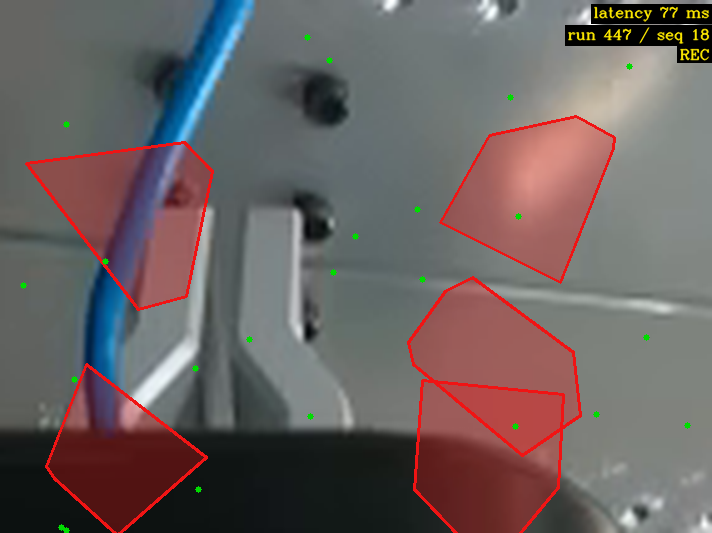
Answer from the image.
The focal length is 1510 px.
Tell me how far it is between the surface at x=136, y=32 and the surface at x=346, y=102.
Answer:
4.4 cm
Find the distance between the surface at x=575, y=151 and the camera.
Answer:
32.0 cm
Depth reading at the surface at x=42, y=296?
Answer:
34.6 cm
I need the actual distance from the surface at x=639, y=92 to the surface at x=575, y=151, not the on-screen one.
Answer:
1.9 cm
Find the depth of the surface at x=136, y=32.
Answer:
30.3 cm
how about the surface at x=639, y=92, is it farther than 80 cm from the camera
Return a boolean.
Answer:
False
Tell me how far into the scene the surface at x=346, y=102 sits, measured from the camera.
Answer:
30.7 cm
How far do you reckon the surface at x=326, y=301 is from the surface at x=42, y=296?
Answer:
6.5 cm
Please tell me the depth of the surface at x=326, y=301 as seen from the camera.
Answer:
34.5 cm
